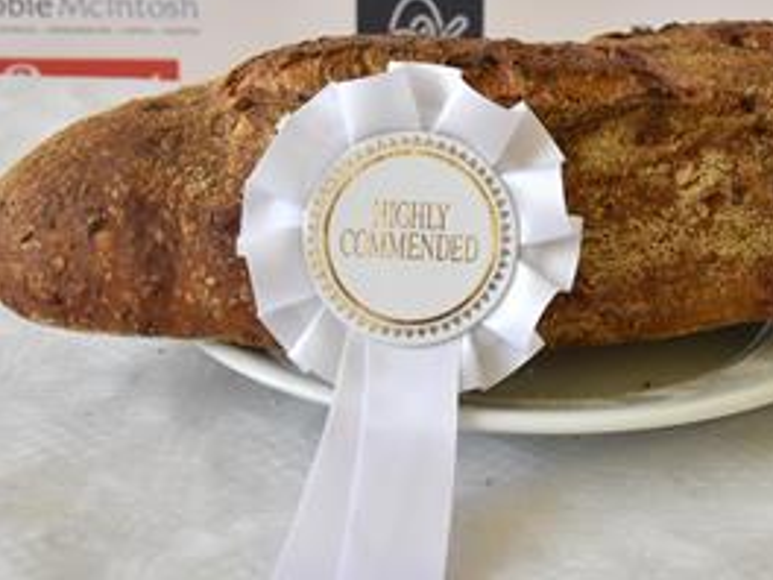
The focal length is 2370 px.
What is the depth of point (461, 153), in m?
0.71
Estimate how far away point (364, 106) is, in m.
0.71
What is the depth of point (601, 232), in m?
0.74
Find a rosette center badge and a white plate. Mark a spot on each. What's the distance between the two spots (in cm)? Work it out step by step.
Rosette center badge: pixel (411, 238), depth ≈ 71.2 cm
White plate: pixel (633, 376), depth ≈ 75.5 cm
Difference across the image ≈ 8.2 cm
Depth difference = 75.5 − 71.2 = 4.3 cm
Distance = √(difference across the image² + depth difference²) = √(8.2² + 4.3²) = 9.3 cm
